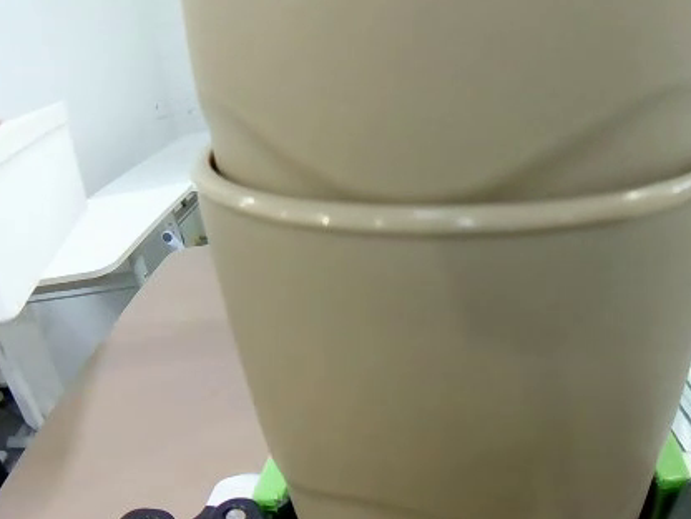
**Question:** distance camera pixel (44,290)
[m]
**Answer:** 1.165 meters

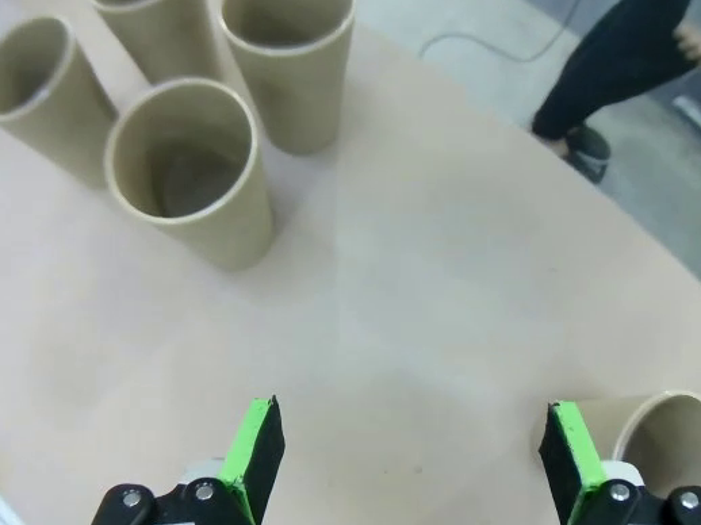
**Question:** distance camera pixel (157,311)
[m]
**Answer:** 0.393 meters

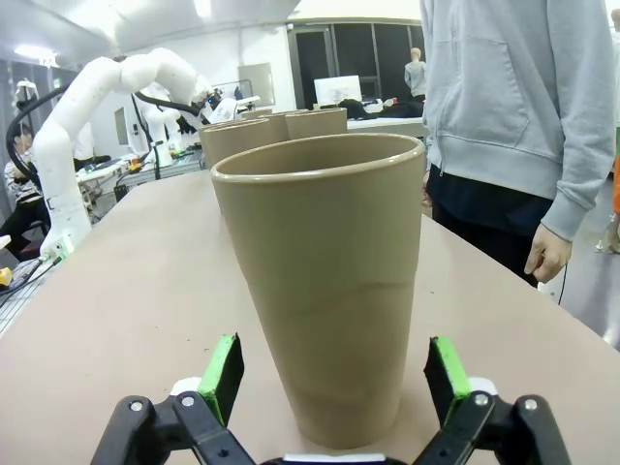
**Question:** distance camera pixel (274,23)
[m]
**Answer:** 4.972 meters

